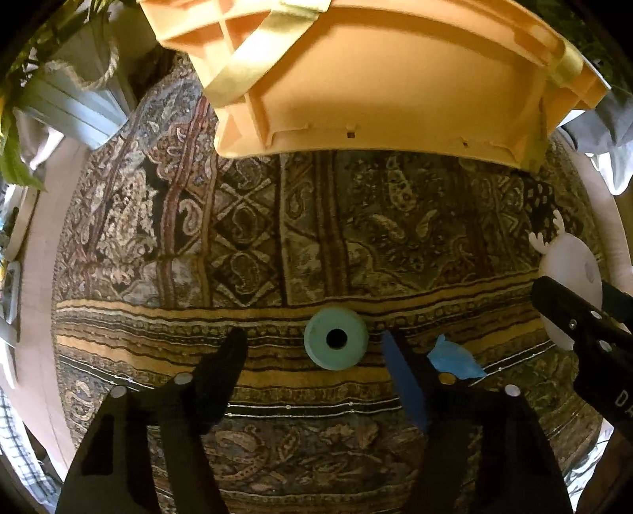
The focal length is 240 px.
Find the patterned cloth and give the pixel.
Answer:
[276,237]

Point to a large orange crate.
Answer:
[388, 79]

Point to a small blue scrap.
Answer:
[453, 358]

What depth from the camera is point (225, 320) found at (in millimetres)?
152

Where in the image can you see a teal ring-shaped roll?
[336, 339]
